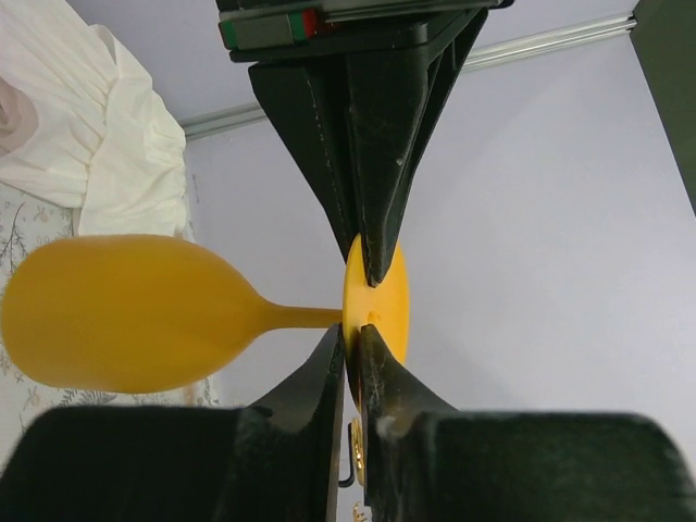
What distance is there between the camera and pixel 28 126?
1.182ft

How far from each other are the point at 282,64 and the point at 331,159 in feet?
0.097

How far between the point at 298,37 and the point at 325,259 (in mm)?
697

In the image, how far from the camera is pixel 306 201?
82.9cm

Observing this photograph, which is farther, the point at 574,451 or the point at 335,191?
the point at 335,191

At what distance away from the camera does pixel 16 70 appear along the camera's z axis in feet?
1.258

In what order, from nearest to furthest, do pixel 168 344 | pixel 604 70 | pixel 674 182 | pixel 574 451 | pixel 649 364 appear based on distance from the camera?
pixel 574 451 → pixel 168 344 → pixel 649 364 → pixel 674 182 → pixel 604 70

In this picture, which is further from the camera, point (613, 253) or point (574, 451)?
point (613, 253)

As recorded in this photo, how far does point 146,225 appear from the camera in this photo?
551mm

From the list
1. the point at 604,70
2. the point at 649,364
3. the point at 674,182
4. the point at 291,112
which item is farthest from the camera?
the point at 604,70

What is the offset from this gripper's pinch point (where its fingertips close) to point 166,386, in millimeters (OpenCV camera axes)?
(-69, 27, 10)

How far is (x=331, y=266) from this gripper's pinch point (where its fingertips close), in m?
0.653

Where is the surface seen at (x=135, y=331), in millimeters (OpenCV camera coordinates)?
(-74, 22, 144)

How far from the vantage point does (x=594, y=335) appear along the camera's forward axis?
0.736 m

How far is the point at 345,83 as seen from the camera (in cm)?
12.3

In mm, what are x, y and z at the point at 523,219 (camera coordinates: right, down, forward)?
(317, -87, 785)

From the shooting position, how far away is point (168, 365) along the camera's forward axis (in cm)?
15.1

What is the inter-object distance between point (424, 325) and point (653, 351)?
39.1 cm

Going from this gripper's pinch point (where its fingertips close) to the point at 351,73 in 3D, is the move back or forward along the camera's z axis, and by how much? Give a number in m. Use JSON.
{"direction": "back", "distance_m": 0.038}

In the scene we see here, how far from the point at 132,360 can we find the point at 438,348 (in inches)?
26.14

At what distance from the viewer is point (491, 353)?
749mm

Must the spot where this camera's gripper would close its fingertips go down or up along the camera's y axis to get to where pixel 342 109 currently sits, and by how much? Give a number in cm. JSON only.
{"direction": "up", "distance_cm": 6.5}

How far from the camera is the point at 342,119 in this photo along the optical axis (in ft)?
0.415

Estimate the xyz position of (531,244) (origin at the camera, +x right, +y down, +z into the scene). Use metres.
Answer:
(0.328, -0.040, 0.776)

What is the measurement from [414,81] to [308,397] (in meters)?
0.080

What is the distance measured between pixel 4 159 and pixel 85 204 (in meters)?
0.102
